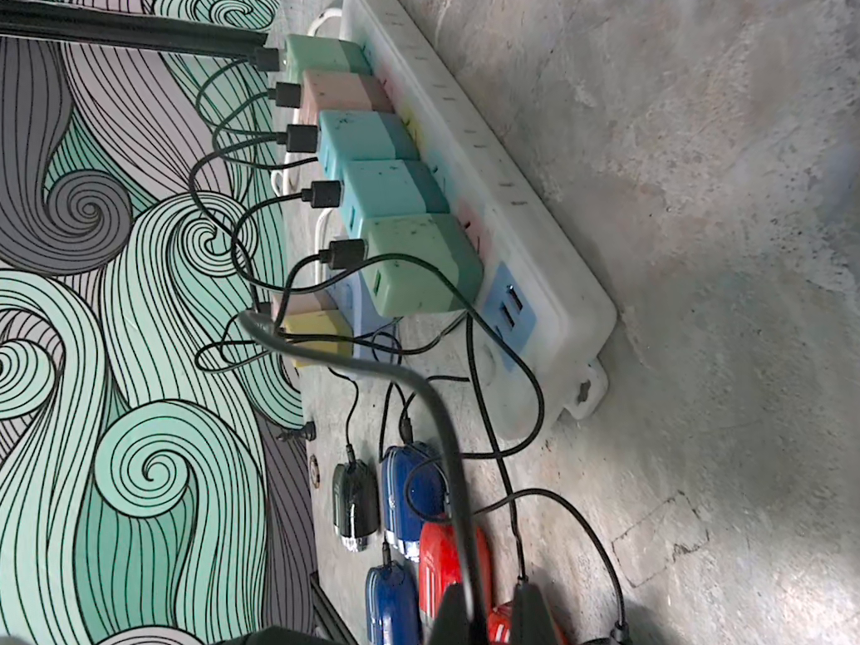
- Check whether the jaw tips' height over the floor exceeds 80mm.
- Yes.
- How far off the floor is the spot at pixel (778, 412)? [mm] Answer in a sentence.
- Relative to the floor, the height of the spot at pixel (778, 412) is 0mm.
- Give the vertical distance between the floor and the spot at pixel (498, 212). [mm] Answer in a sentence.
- The spot at pixel (498, 212) is 27mm above the floor.
